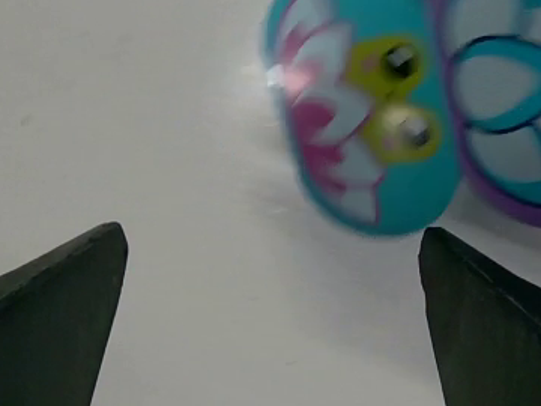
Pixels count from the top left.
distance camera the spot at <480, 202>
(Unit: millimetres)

I'd estimate 153 millimetres.

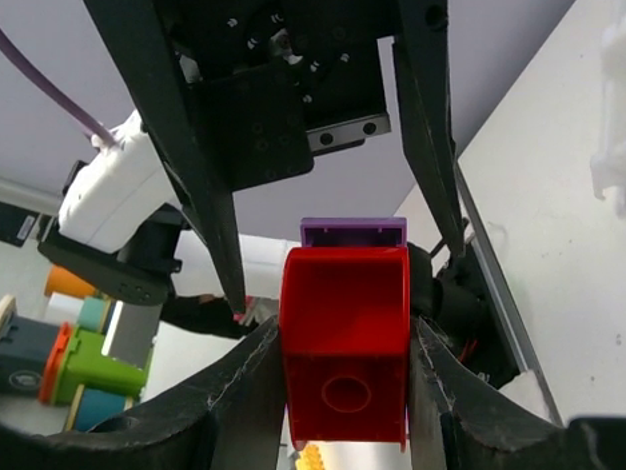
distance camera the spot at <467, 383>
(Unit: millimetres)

I'd estimate 90 millimetres.

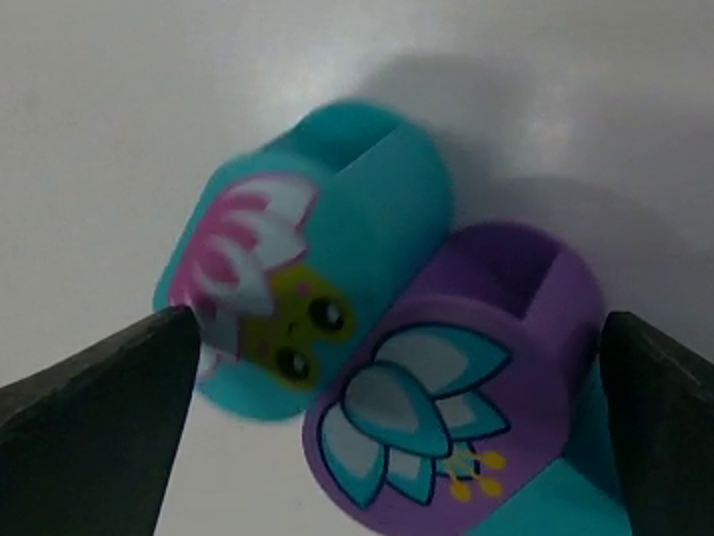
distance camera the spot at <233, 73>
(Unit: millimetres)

I'd estimate 161 millimetres.

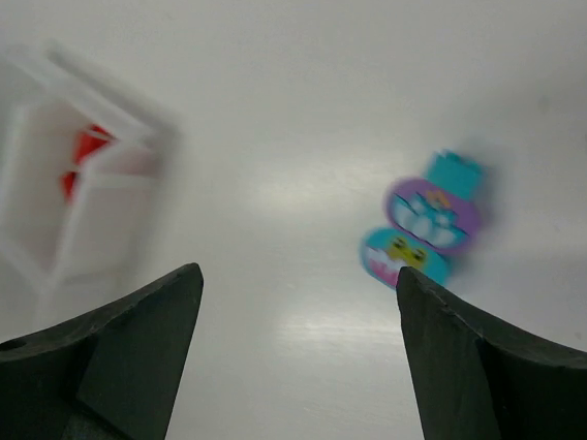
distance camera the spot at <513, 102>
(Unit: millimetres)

I'd estimate 252 millimetres.

